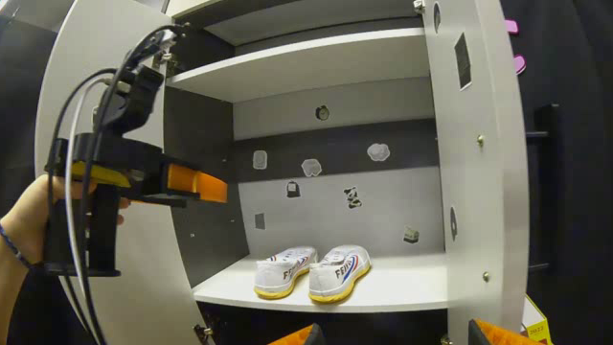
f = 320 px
Q: How far is pixel (x=510, y=334) from me, looking through this camera? Tell me briefly.
A: The camera sees pixel (x=510, y=334) at a depth of 9.7 cm.
Q: Which is nearer in depth, pixel (x=310, y=67) or pixel (x=533, y=71)? Tell me briefly.
A: Looking at pixel (x=310, y=67) and pixel (x=533, y=71), the camera sits closer to pixel (x=310, y=67).
Q: Find the real distance, not the image one, between pixel (x=576, y=13) and pixel (x=330, y=181). Tell me briefly.
A: As the crow flies, pixel (x=576, y=13) to pixel (x=330, y=181) is 114.0 cm.
Q: What depth does the camera see pixel (x=576, y=13) at? Tell me briefly.
A: From the viewpoint of this photo, pixel (x=576, y=13) is 63.9 cm away.
Q: Pixel (x=600, y=93) is how far from the camera? Tell me briefly.
A: Pixel (x=600, y=93) appears at a camera distance of 61.9 cm.
Q: So how far away from us is pixel (x=577, y=35) in this picture? Tell me briefly.
A: Measured from the camera, pixel (x=577, y=35) is 64.7 cm away.
